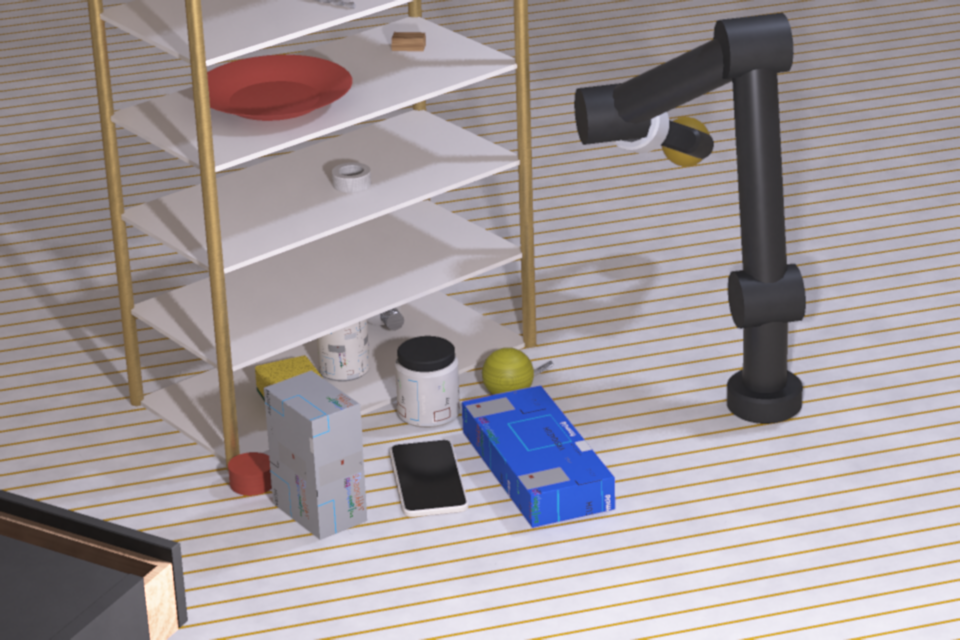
viewer distance to the jar at (427, 381) = 3.32m
real distance the cylinder at (250, 474) to pixel (472, 224) = 0.53m
the cylinder at (250, 474) depth value = 3.22m
estimated 3D distance, the plate at (276, 86) to pixel (444, 402) = 0.44m
camera range to pixel (142, 504) = 3.22m
the plate at (276, 86) depth estimate = 3.30m
